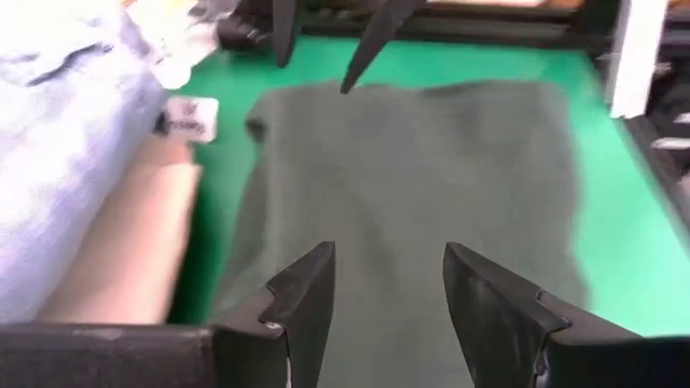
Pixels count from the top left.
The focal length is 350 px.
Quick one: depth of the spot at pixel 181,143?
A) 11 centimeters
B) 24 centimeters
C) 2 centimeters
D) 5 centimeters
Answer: B)
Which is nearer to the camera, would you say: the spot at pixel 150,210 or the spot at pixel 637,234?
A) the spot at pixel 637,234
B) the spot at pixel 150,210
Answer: B)
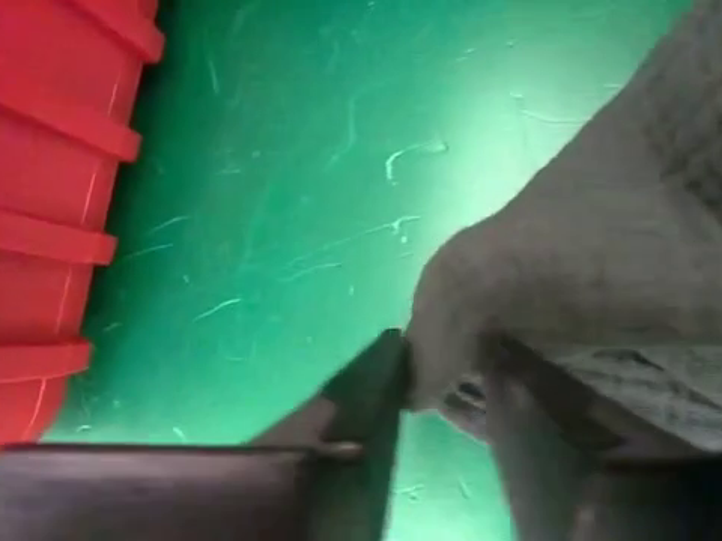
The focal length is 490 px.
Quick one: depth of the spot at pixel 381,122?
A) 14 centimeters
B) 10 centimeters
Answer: A)
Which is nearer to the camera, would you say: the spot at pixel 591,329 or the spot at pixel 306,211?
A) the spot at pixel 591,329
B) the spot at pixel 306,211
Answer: A)
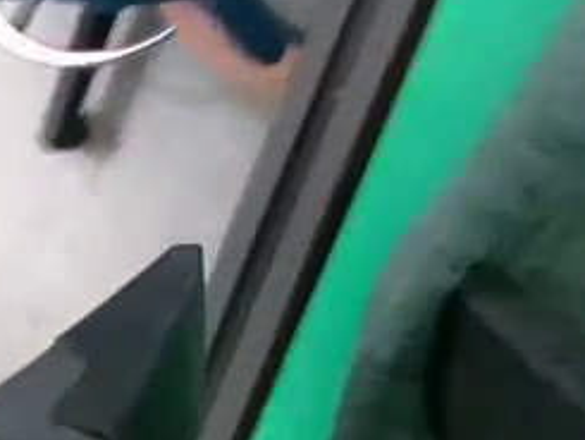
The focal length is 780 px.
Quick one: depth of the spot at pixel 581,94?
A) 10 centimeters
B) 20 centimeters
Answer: A)
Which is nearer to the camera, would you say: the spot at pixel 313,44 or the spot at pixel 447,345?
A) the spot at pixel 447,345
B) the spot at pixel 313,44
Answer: A)
